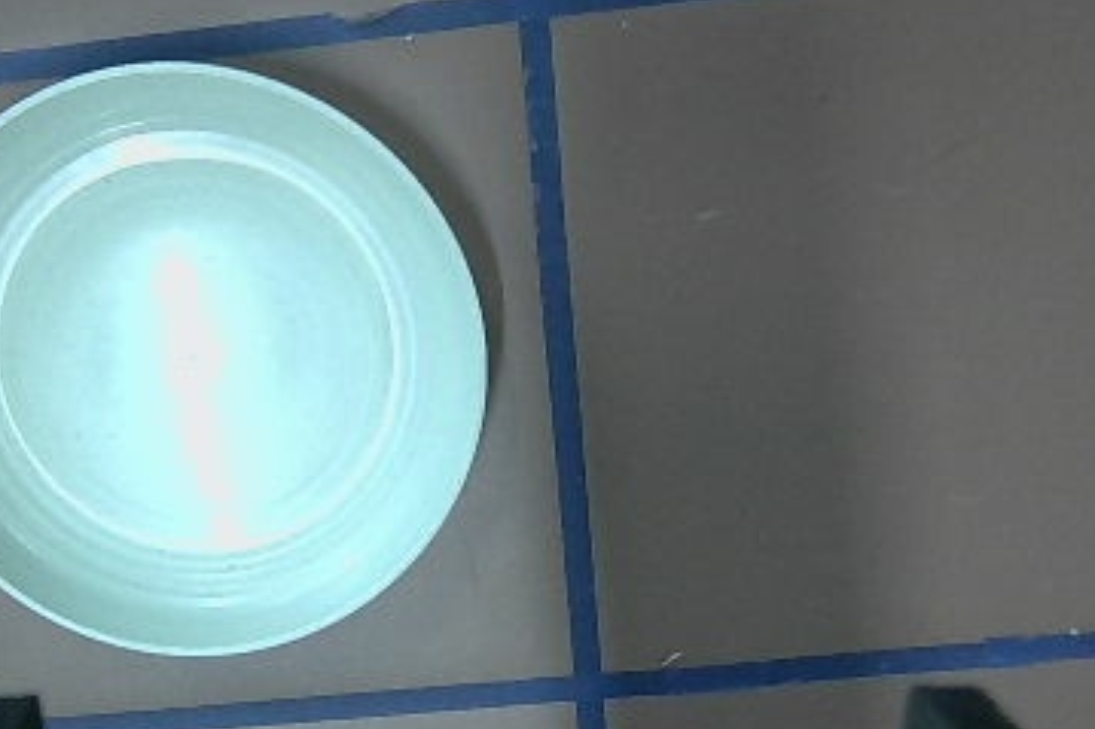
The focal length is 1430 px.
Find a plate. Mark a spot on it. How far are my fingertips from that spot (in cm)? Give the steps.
Where the fingertips would meet: at (470, 720), depth ≈ 15.9 cm
Plate: at (184, 340), depth ≈ 48.0 cm
Forward = object depth - fingertip depth = 48.0 - 15.9 = 32.1 cm
Right of the fingertips ≈ -7.3 cm
Down from the fingertips ≈ -5.0 cm
Distance = √(forward² + right² + down²) = √(32.1² + (-7.3)² + (-5.0)²) = 33.3 cm
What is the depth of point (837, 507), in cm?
48.5
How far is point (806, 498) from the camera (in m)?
0.484
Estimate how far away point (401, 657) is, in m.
0.508
